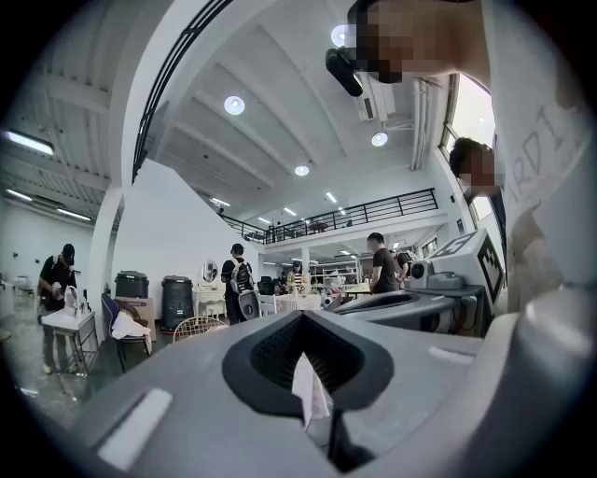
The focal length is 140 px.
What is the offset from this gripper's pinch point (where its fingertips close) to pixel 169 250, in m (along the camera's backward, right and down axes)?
(-2.384, -2.946, 0.195)

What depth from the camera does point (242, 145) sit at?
4.92 m

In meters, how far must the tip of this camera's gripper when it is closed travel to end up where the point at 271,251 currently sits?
6.69

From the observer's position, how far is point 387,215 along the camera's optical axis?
460.9 centimetres

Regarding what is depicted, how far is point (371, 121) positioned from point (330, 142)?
1746mm

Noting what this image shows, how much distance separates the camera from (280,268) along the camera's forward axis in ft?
32.50

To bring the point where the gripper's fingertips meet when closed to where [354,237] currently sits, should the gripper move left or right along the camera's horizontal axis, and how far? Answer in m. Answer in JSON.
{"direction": "right", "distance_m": 1.928}

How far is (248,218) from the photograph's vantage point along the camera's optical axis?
27.358 feet

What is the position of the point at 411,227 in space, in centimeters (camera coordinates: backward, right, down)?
(-390.2, 367.7, -40.5)

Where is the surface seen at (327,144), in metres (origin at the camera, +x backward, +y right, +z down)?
(-4.991, 1.132, -3.858)

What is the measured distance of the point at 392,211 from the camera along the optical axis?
176.89 inches

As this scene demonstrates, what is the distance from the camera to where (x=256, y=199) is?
26.678ft

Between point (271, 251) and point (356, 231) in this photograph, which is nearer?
point (356, 231)

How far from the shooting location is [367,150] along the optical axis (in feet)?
16.25

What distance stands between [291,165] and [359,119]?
11.705 feet

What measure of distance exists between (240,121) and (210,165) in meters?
2.72

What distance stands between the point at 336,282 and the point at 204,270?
429.2cm

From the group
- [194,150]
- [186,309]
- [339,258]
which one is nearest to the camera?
[186,309]

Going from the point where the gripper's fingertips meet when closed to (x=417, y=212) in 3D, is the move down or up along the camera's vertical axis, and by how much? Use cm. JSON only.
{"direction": "up", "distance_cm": 97.0}

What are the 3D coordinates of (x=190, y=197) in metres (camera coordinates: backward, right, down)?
(-3.099, -2.885, -1.119)

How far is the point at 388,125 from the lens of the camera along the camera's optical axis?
3.29 meters

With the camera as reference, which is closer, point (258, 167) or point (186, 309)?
point (186, 309)

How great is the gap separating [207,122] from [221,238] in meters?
4.37

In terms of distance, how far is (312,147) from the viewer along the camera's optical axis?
516.7 centimetres

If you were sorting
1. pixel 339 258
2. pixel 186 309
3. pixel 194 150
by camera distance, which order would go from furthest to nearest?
pixel 339 258
pixel 194 150
pixel 186 309

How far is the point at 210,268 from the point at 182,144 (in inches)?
211.78
